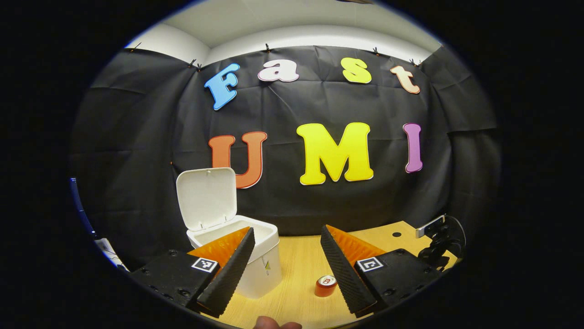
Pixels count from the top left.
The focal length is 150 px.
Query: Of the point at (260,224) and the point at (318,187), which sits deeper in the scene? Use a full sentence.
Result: Ranking the point at (260,224) and the point at (318,187) by depth, the farther comes out as the point at (318,187).
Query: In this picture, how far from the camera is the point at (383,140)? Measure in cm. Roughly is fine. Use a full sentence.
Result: Looking through the camera, the point at (383,140) is about 58cm away.
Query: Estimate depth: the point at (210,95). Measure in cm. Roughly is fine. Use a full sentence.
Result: The camera sees the point at (210,95) at a depth of 65cm.
